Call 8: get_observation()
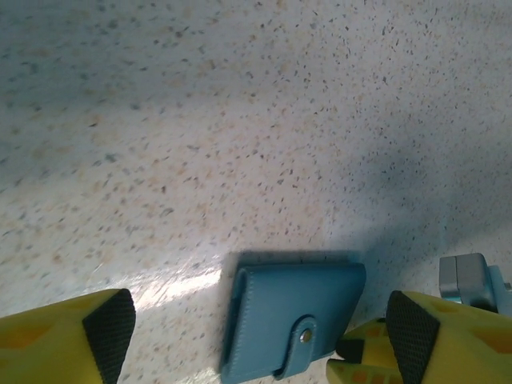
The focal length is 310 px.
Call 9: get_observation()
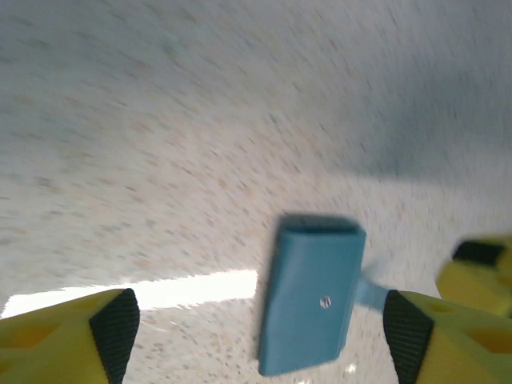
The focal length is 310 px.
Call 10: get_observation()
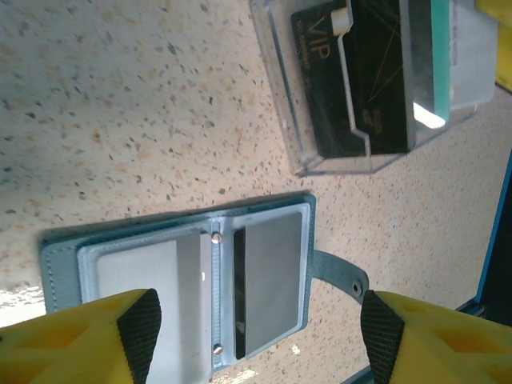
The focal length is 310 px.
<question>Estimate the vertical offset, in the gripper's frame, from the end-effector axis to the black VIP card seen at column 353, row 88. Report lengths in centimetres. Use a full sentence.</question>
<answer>Relative to where the jaws point in the wrist view, the black VIP card seen at column 353, row 88 is 4.6 centimeters up.</answer>
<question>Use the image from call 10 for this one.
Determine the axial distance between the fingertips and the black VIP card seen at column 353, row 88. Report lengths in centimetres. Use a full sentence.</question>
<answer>Along the gripper's pointing direction, the black VIP card seen at column 353, row 88 lies ahead of the fingertips by 10.7 centimeters.</answer>
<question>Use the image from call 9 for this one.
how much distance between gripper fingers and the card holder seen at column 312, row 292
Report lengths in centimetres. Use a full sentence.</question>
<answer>From the fingertips, the distance to the card holder seen at column 312, row 292 comes to 13.6 centimeters.</answer>
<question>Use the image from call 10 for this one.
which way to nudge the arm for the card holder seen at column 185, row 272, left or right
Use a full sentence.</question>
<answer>With respect to the fingers, the card holder seen at column 185, row 272 is located on the left.</answer>
